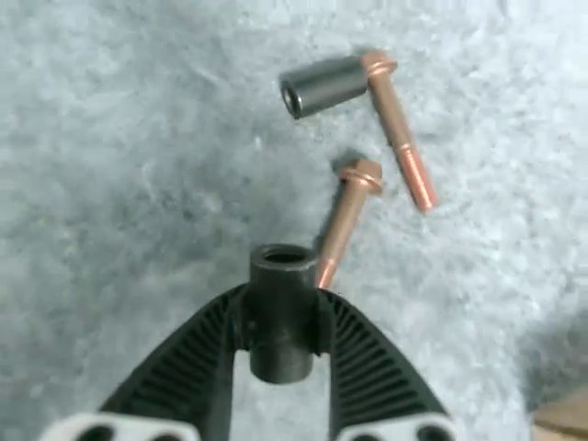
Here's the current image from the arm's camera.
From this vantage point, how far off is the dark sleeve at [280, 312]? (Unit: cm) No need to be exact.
The camera is 11cm from the dark sleeve at [280, 312].

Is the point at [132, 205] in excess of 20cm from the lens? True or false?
false

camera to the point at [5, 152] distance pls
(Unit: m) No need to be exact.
About 0.15m.

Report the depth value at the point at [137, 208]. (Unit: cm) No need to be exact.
I'd estimate 16cm.

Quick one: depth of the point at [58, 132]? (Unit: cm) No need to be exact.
I'd estimate 16cm.

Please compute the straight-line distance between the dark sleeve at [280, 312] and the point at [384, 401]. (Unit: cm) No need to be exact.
Looks like 4cm.

